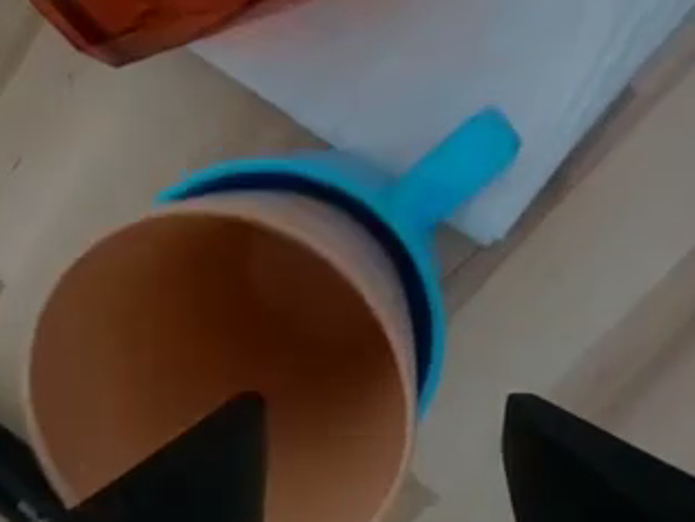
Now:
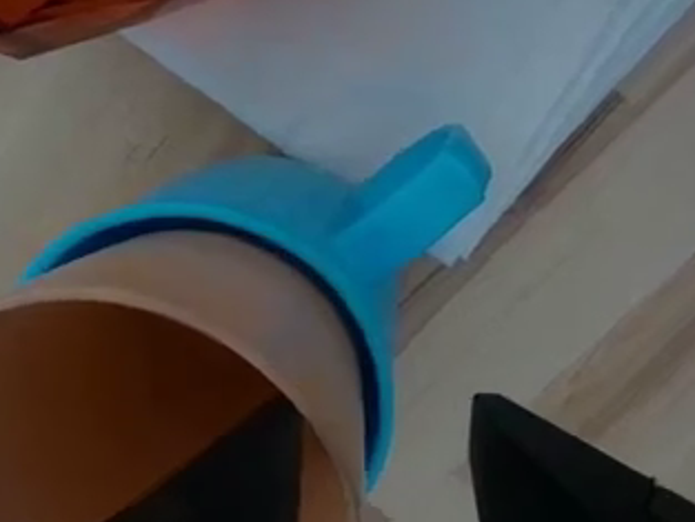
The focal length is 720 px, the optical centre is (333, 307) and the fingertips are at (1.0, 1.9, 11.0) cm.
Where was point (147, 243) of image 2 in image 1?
[239, 192]
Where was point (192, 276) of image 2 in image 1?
[280, 206]
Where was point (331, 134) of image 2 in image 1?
[377, 131]
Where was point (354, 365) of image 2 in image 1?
[408, 314]
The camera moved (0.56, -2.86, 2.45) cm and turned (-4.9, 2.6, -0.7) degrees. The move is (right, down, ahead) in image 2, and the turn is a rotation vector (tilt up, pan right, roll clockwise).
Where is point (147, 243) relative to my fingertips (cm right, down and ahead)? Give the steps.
Same point in image 1: (239, 192)
Lens distortion: small
With the camera's turn undone = (239, 192) rotated by (4.9, -2.6, 0.7) degrees = (205, 125)
Parallax in y = 125 - 243 = -118 px
Pixels from centre = 125 - 307 = -182 px
Depth = (focal length * move down - pixels from centre * move ahead) / parallax = (720 * (-2.86) - (-182) * 2.45) / (-118) = (-2059.2 - (-445.9)) / (-118) = -1613.3 / (-118) = 13.7 cm
Right of the camera = (x - centre x) * depth / focal length = (147 - 333) * 13.7 / 720 = -3.5 cm
Down from the camera = (y - centre y) * depth / focal length = (243 - 307) * 13.7 / 720 = -1.2 cm
From the fingertips = (right, down, depth) - fingertips = (-3.5, -1.2, 13.7) - (1.0, 1.9, 11.0) = (-4.5, -3.1, 2.7) cm
Between the fingers? no
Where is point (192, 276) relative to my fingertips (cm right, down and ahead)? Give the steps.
Same point in image 1: (280, 206)
Lens distortion: small
With the camera's turn undone = (280, 206) rotated by (4.9, -2.6, 0.7) degrees = (248, 141)
Parallax in y = 141 - 276 = -135 px
Pixels from centre = 141 - 307 = -166 px
Depth = (focal length * move down - pixels from centre * move ahead) / parallax = (720 * (-2.86) - (-166) * 2.45) / (-135) = (-2059.2 - (-406.7)) / (-135) = -1652.5 / (-135) = 12.2 cm
Right of the camera = (x - centre x) * depth / focal length = (192 - 333) * 12.2 / 720 = -2.4 cm
Down from the camera = (y - centre y) * depth / focal length = (276 - 307) * 12.2 / 720 = -0.5 cm
From the fingertips = (right, down, depth) - fingertips = (-2.4, -0.5, 12.2) - (1.0, 1.9, 11.0) = (-3.4, -2.4, 1.2) cm
Between the fingers? no
